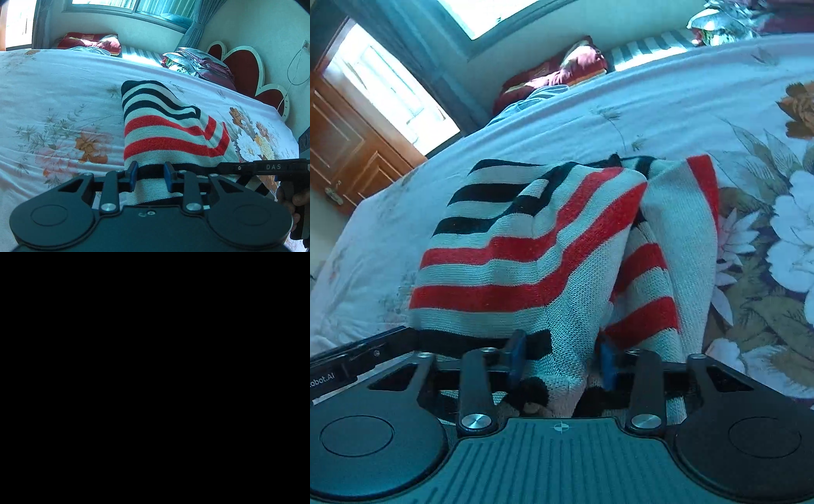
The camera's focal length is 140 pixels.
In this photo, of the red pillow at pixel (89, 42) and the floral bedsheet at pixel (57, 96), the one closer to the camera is the floral bedsheet.
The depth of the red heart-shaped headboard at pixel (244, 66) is 121.7 cm.
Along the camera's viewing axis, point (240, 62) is 126.0 cm out.
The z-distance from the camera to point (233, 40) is 140.0 cm.
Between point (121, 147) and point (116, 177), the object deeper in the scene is point (121, 147).
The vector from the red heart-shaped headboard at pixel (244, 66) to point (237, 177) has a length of 156.6 cm.
